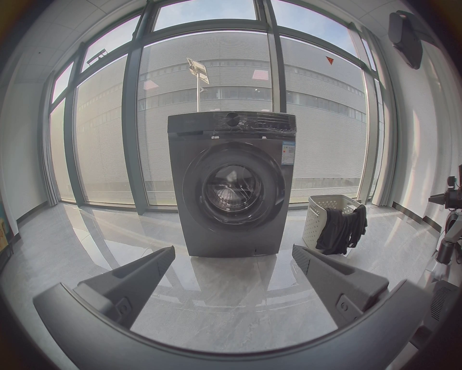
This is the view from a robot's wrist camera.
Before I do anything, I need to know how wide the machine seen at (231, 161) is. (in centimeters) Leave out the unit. 57.6
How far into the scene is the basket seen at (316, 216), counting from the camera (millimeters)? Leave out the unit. 679
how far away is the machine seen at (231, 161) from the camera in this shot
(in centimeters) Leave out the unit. 54.8
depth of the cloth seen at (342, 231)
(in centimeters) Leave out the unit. 57.5
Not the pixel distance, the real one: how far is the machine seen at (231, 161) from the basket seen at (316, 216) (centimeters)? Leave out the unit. 62.9
